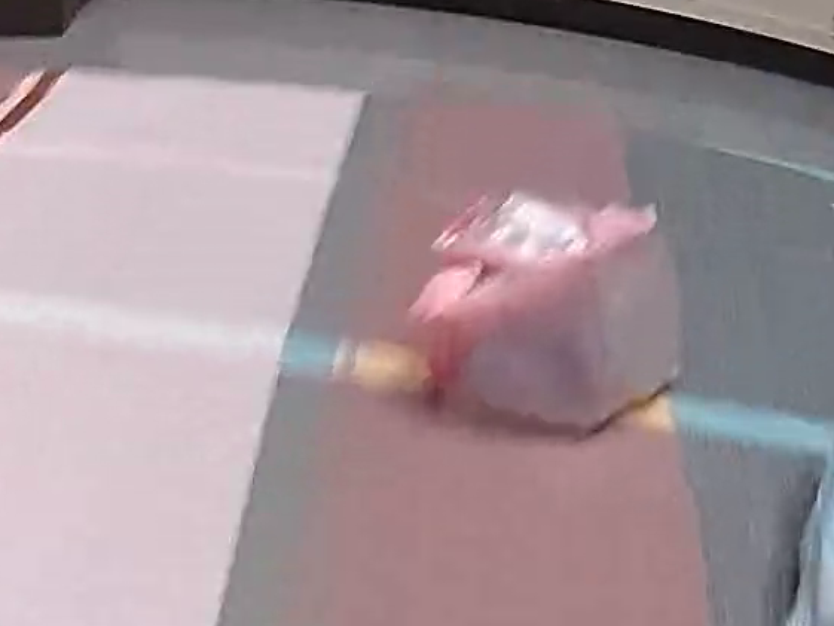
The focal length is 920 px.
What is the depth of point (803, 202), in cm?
40.4
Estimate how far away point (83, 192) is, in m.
0.313
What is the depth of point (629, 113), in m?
1.436
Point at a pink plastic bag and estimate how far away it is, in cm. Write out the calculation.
Location: (544, 315)
Opposite edges: (534, 421), (561, 205)
Span in pixels = √((561 - 534)² + (421 - 205)²) = 218 px
Physical span ≈ 6.1 cm
Depth = focal length × physical span / span in pixels = 920 × 6.1 / 218 = 25.7 cm
